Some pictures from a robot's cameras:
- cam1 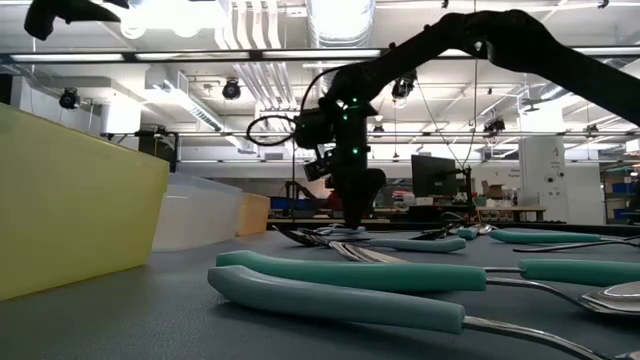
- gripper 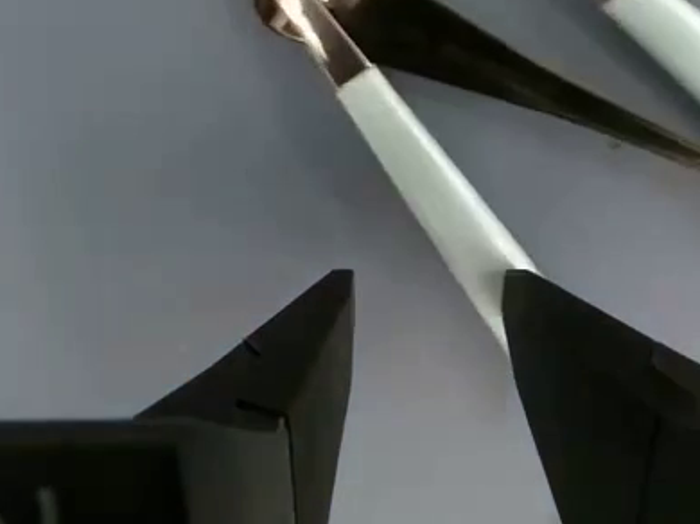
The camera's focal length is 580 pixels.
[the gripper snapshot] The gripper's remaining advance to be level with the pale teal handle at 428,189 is 1.0 cm.
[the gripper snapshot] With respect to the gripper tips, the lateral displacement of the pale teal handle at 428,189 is 0.3 cm to the left.
